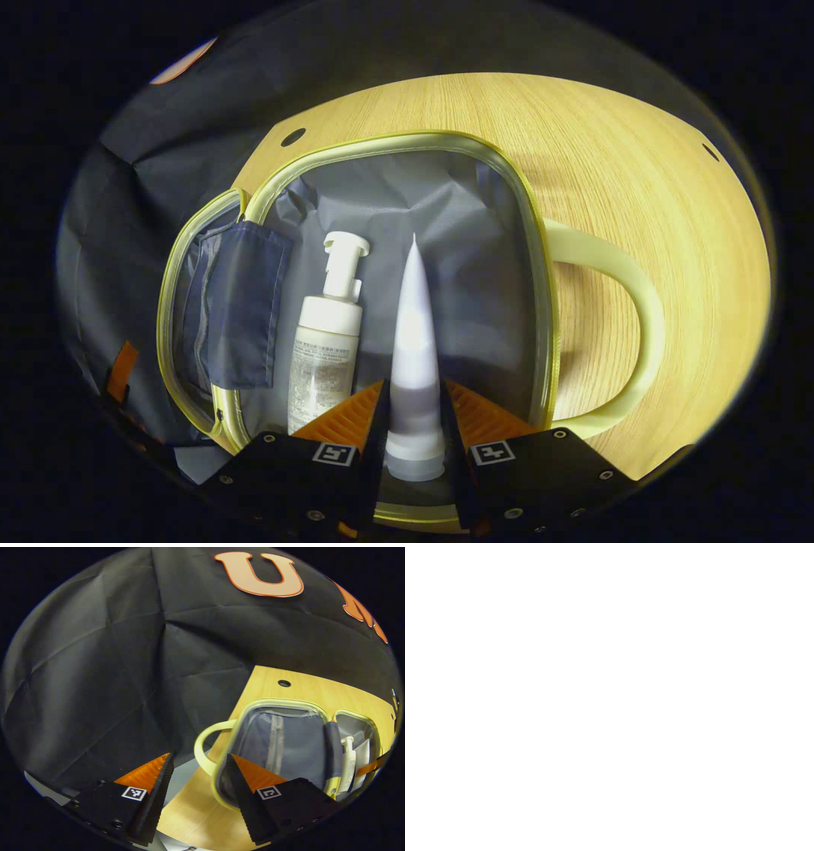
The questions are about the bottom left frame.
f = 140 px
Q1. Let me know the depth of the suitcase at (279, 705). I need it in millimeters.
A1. Approximately 330 millimeters

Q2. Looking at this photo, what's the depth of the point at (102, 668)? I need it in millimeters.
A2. Approximately 419 millimeters

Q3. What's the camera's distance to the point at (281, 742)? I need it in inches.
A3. Approximately 10.9 inches

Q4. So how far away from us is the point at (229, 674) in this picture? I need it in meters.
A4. Approximately 0.681 meters

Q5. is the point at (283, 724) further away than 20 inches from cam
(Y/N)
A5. N

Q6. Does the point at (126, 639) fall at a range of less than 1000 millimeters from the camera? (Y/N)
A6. Y

